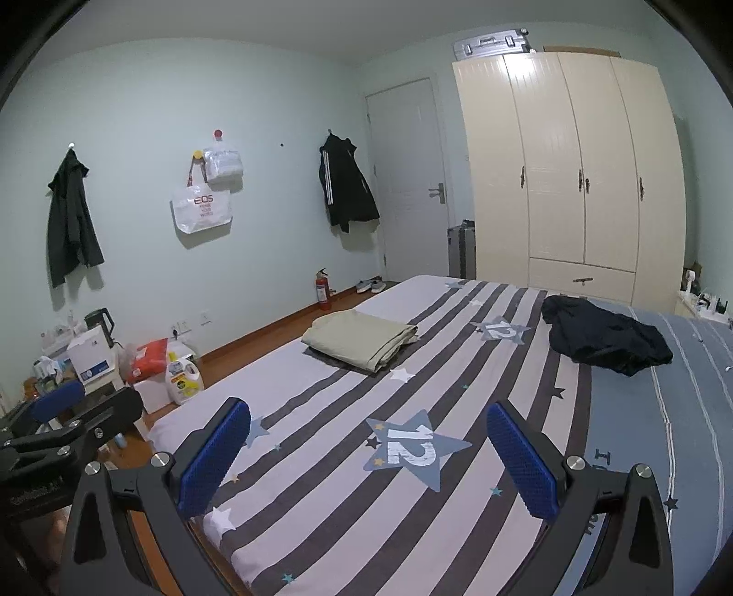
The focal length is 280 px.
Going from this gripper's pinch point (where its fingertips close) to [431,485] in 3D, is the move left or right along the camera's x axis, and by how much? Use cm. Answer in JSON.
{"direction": "right", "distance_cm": 11.3}

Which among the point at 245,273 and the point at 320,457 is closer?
the point at 320,457

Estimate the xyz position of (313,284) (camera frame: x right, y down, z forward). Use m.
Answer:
(-0.512, -0.286, 2.685)

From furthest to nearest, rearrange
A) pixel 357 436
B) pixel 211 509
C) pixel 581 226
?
pixel 581 226, pixel 357 436, pixel 211 509

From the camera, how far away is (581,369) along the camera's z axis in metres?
0.58

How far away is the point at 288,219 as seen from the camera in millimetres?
2339

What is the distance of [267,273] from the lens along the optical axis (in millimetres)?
2270

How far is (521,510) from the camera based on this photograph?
0.31 meters

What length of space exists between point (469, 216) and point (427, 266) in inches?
28.77

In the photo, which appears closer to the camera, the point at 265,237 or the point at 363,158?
the point at 265,237

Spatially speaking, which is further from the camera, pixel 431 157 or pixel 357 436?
pixel 431 157

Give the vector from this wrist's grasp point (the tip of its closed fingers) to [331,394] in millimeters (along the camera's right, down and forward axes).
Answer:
(-91, 173, 589)

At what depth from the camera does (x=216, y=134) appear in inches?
63.88

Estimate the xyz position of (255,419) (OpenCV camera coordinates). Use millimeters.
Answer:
(-282, 268, 647)

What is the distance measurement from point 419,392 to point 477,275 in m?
1.57

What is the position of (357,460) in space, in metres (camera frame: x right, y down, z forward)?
(-0.017, 0.289, 0.507)

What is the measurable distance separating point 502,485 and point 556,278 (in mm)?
1679

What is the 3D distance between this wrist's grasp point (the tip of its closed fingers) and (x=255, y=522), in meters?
0.46

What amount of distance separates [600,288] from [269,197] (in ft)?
8.53

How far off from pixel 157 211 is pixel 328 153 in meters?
1.67

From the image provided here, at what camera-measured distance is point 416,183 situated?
266.0 cm

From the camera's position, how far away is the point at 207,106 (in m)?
1.48

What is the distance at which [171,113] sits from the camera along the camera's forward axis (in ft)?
4.21

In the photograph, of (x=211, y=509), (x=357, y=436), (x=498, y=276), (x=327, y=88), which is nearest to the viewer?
(x=211, y=509)

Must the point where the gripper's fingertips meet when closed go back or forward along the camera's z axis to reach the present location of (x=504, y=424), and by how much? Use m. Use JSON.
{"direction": "back", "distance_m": 0.039}

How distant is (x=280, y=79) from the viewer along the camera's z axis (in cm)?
186.4

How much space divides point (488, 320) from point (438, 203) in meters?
2.00
